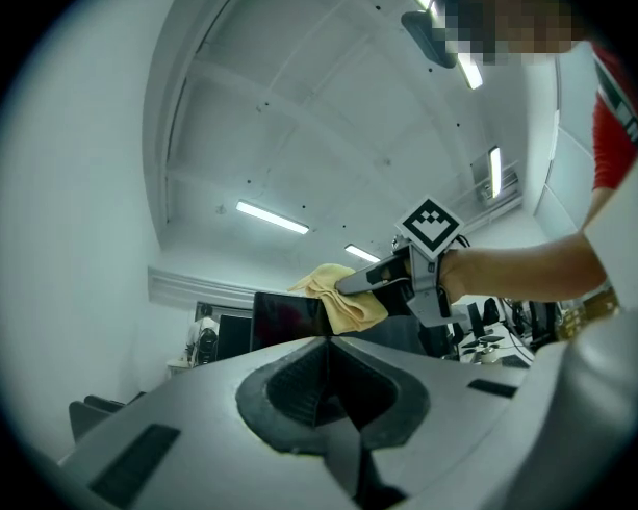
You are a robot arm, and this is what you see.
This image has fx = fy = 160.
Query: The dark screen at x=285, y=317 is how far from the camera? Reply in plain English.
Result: The dark screen at x=285, y=317 is at a depth of 0.198 m.
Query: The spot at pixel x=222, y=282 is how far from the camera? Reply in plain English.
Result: The spot at pixel x=222, y=282 is at a depth of 2.456 m.
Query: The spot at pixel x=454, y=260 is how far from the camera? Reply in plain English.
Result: The spot at pixel x=454, y=260 is at a depth of 0.154 m.
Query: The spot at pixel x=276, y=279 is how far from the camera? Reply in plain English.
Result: The spot at pixel x=276, y=279 is at a depth of 3.481 m.
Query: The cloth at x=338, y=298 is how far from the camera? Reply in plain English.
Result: The cloth at x=338, y=298 is at a depth of 0.237 m.
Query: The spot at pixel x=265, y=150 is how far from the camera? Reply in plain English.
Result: The spot at pixel x=265, y=150 is at a depth of 2.009 m.
